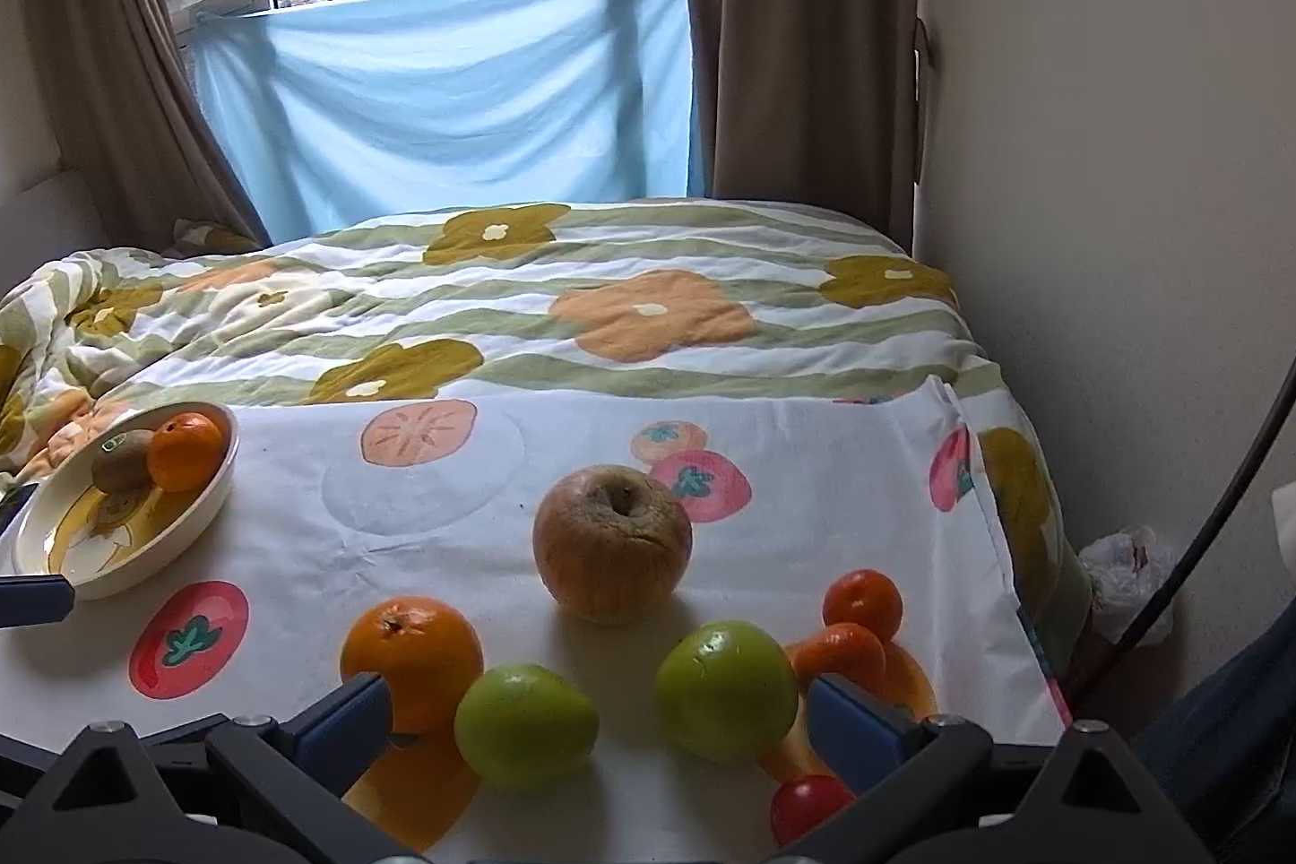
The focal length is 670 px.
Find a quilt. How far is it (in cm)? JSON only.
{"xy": [586, 266], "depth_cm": 106.1}
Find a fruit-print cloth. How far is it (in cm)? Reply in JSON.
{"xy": [442, 528], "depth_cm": 37.1}
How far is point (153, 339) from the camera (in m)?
1.050
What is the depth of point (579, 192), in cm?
154.5
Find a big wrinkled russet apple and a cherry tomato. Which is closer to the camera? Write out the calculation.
Big wrinkled russet apple: pixel (611, 540), depth ≈ 27.4 cm
Cherry tomato: pixel (809, 804), depth ≈ 21.7 cm
Compare the depths: 21.7 < 27.4
Closer to the camera: cherry tomato
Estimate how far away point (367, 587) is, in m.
0.341
